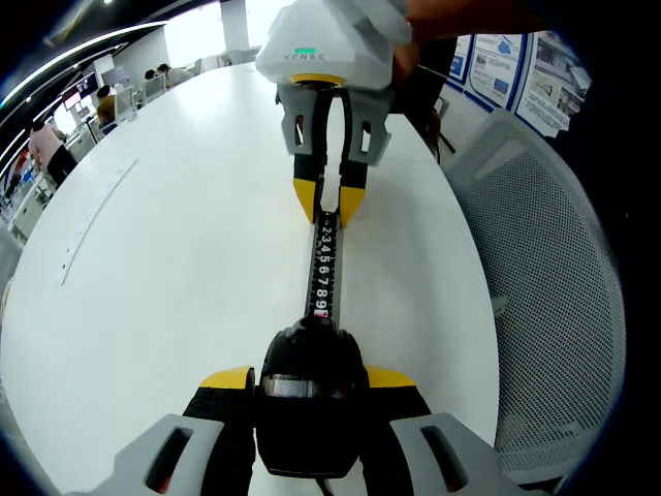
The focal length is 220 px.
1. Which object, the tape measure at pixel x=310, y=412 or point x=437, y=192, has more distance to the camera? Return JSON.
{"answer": "point x=437, y=192"}
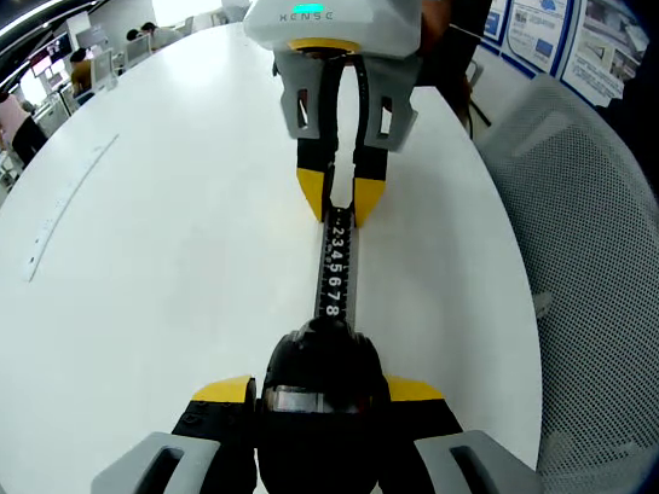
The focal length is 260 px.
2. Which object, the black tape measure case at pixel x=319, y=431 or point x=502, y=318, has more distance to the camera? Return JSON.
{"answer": "point x=502, y=318"}
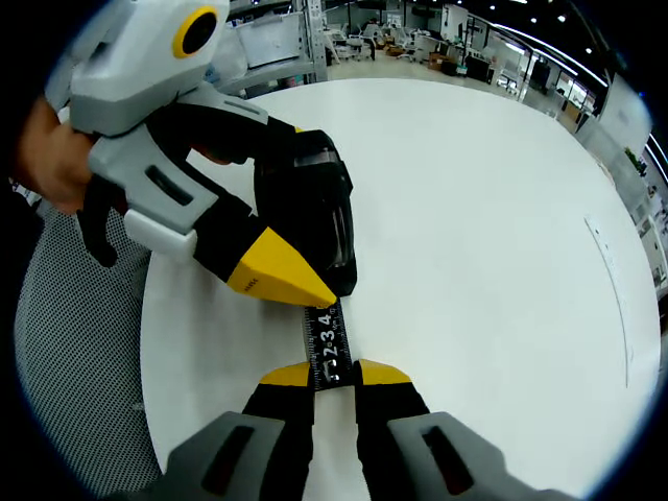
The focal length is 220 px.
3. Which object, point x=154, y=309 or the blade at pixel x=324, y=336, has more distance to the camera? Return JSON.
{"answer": "point x=154, y=309"}
